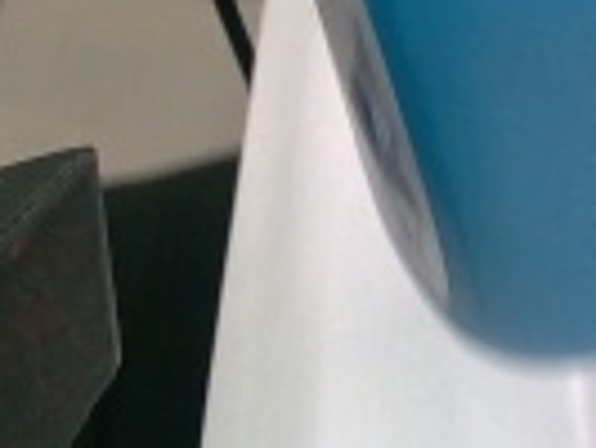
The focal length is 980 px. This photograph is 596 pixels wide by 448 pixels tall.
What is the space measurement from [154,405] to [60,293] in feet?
0.731

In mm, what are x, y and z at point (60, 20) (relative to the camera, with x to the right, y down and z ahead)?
(-357, -316, 1551)

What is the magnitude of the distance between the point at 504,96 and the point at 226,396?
18.4cm

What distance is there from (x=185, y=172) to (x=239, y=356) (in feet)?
0.540

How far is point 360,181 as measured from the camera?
0.292 m

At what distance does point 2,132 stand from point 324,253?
1.228 metres

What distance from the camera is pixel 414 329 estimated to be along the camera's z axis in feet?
0.844

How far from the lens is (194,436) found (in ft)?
0.945

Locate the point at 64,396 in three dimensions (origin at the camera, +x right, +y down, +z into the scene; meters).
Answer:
(-0.019, 0.014, 0.089)

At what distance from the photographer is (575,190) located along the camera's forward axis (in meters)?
0.100

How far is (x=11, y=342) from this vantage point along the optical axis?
3.12 inches

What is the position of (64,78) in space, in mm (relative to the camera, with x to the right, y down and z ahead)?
(-328, -213, 1464)

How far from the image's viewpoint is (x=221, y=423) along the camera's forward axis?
0.258 m

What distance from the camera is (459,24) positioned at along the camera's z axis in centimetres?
8.6

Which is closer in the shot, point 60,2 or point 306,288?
point 306,288

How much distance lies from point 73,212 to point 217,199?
1.034 ft

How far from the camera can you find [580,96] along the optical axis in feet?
0.297

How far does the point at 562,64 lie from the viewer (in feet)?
0.289
